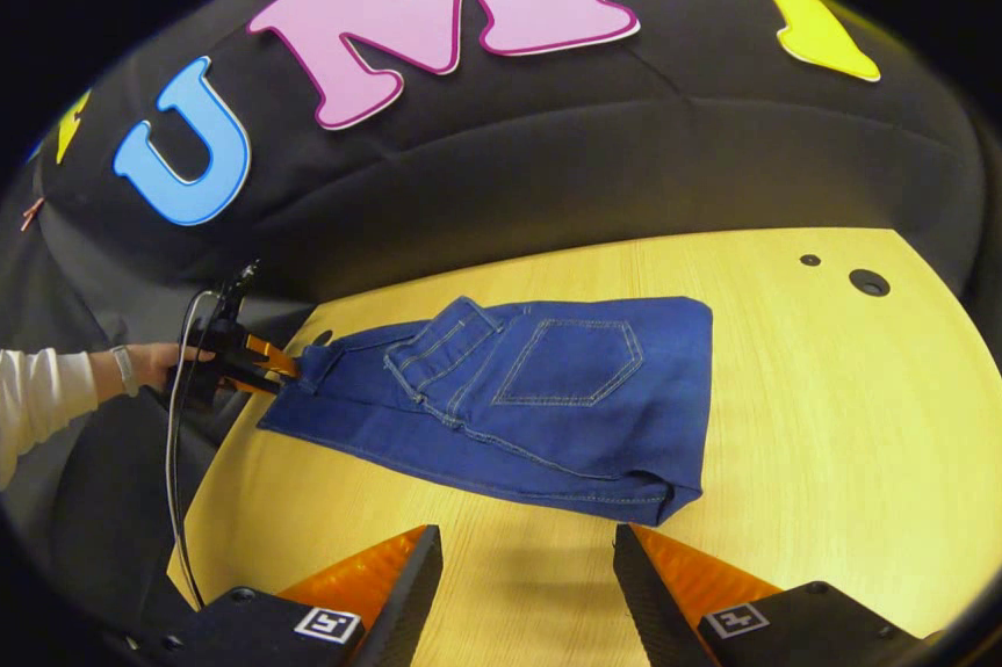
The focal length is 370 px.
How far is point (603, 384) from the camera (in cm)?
30.6
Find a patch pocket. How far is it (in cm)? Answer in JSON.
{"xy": [576, 363], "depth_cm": 33.1}
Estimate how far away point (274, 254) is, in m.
0.526
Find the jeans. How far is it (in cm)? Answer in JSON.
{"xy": [530, 404], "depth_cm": 32.4}
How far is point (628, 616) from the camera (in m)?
0.190
